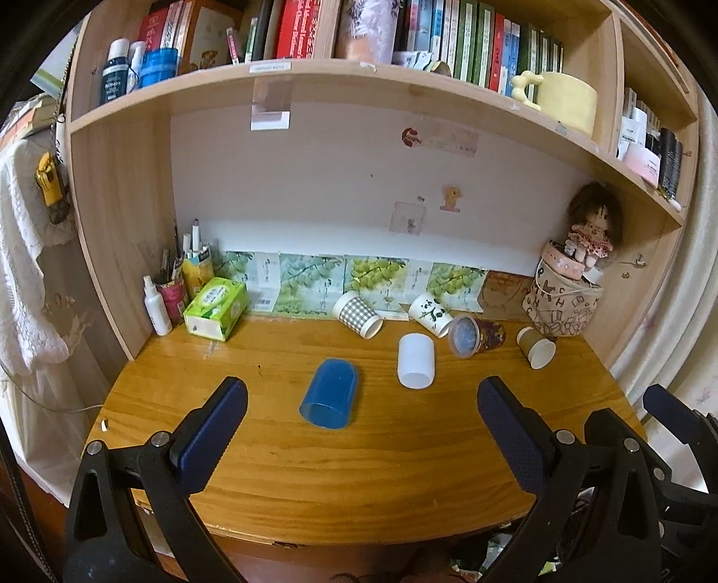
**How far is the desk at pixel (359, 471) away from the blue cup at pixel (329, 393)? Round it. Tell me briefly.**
My estimate is 0.12 metres.

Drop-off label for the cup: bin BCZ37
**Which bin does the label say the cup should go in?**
The cup should go in bin BCZ37.

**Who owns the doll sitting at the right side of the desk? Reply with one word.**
Unknown

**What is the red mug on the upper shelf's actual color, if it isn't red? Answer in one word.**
Yellow

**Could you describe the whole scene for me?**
A wooden desk with several cups on it sits beneath a shelf filled with books, bottles and a yellow mug. A tissue pack and pens stand at the left, while a doll rests on a round container at the right. Dark robot gripper parts reach in from the bottom of the view.

